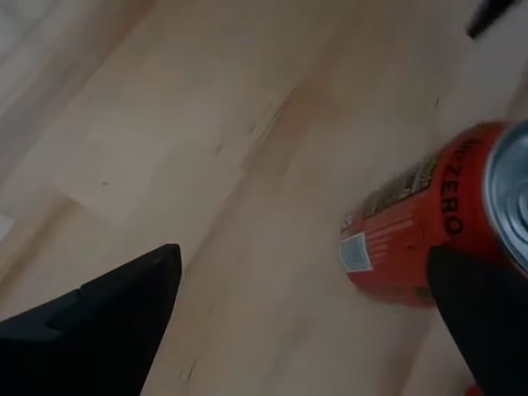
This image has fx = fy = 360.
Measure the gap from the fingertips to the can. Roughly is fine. The Euclidean distance from the gripper fingertips to the can is 6 cm.
